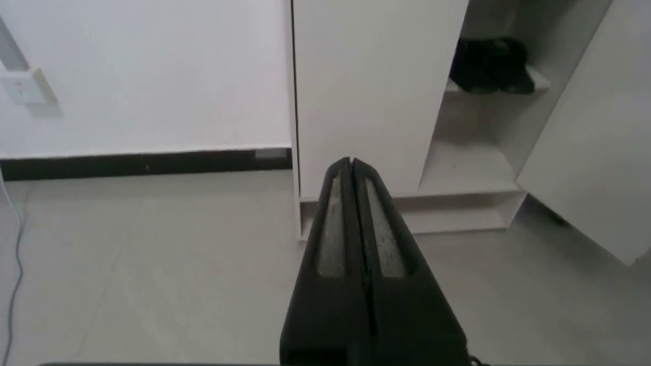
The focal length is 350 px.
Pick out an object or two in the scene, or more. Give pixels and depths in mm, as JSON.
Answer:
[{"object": "closed door", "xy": [377, 75], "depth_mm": 475}]

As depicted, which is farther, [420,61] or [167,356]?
[167,356]

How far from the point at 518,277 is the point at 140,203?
0.814 meters

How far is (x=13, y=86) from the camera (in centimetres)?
66.3

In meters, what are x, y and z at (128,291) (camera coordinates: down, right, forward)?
(0.200, -0.361, 0.638)

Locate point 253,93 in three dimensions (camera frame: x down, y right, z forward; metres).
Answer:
(-0.189, -0.151, 0.741)

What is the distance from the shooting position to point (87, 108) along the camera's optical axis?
28.69 inches

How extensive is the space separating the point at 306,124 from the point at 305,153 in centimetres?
5.3

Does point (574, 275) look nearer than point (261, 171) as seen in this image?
Yes

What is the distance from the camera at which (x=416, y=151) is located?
0.579 metres

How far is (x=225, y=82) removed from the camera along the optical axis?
720mm

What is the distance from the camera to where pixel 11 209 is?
30.67 inches

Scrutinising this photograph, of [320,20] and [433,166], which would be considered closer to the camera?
[320,20]

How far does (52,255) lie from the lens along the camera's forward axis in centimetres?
69.5

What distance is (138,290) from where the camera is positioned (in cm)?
64.0

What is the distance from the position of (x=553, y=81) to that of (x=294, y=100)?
43.6cm

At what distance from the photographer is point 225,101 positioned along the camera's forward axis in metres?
0.746

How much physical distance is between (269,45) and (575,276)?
749 millimetres
